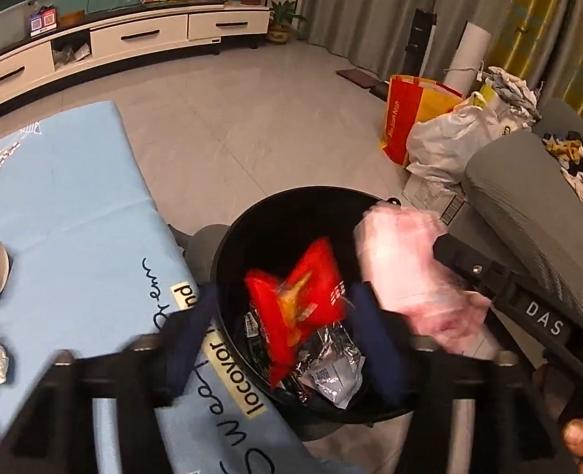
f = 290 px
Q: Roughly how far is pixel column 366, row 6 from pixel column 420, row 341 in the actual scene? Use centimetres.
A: roughly 229.5 centimeters
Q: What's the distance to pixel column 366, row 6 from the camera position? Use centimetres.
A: roughly 155.0 centimeters
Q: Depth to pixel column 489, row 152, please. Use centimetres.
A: roughly 55.9 centimeters
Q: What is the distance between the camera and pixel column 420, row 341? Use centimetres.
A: roughly 7.8 centimeters
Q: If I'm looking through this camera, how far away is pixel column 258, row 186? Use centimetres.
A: roughly 87.8 centimeters
